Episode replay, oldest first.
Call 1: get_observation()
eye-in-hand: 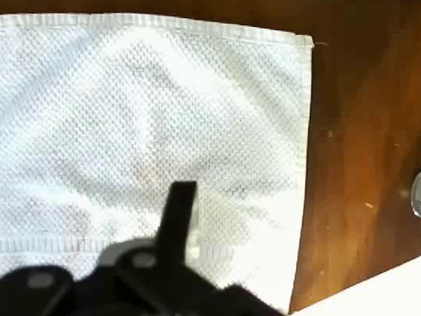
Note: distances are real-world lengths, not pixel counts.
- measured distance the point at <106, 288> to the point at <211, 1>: 41 centimeters
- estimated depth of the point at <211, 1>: 49 centimeters
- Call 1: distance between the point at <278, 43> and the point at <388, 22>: 10 centimeters
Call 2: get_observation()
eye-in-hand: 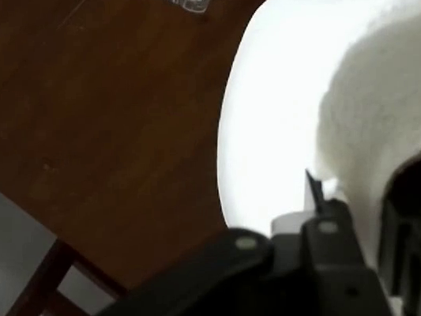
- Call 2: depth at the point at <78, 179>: 68 centimeters
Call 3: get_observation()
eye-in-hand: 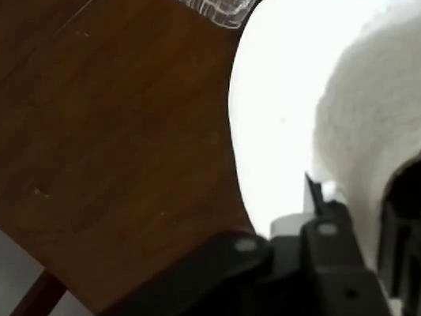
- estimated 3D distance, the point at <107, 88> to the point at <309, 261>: 40 centimeters
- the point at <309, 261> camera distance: 11 centimeters
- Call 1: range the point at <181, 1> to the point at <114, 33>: 6 centimeters
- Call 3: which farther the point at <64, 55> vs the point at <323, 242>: the point at <64, 55>
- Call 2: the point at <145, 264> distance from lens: 73 centimeters
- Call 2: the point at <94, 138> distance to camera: 64 centimeters
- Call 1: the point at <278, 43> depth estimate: 49 centimeters
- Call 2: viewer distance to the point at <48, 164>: 68 centimeters
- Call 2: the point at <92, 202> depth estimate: 69 centimeters
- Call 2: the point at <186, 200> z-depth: 67 centimeters
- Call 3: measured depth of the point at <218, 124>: 48 centimeters
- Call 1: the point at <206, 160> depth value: 52 centimeters
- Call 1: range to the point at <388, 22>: 49 centimeters
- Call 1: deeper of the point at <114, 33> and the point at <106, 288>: the point at <114, 33>
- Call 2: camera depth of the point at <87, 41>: 58 centimeters
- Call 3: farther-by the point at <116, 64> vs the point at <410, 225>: 35 centimeters
